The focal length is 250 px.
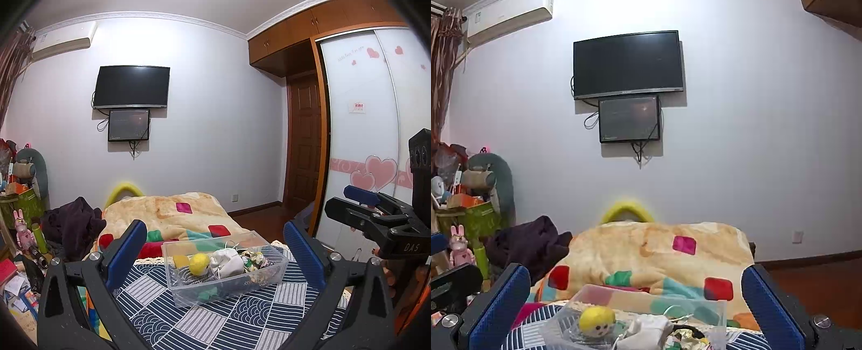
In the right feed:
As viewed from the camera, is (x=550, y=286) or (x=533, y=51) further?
(x=533, y=51)

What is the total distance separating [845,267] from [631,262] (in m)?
1.886

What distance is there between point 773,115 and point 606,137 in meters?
1.123

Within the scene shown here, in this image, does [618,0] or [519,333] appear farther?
[618,0]

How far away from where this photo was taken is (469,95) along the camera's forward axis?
172.9cm

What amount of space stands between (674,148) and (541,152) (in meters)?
0.938

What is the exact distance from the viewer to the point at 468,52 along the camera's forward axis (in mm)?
1697

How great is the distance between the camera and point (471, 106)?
5.696ft

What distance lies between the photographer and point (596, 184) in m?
1.707

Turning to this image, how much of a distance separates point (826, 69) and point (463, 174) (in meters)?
2.875

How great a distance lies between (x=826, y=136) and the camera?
1497 mm

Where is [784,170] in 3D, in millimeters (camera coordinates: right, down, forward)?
(948, -47, 1566)

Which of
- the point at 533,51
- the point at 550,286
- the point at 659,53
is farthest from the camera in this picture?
the point at 533,51

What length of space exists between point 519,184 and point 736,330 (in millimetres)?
1807

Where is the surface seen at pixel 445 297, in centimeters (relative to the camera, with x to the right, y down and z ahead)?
(-10.4, 6.1, 8.9)

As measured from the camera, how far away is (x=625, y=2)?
153.6 centimetres

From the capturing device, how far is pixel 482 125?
68.55 inches

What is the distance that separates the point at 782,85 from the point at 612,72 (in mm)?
1155

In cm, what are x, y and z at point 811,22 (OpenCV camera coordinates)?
(128.8, -122.2, 139.3)

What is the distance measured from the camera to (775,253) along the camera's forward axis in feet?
5.399

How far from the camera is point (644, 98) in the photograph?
1.535 meters

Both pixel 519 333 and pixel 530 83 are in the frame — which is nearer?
pixel 519 333

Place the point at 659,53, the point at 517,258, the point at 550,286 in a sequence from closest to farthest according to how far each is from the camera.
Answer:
the point at 550,286 → the point at 517,258 → the point at 659,53
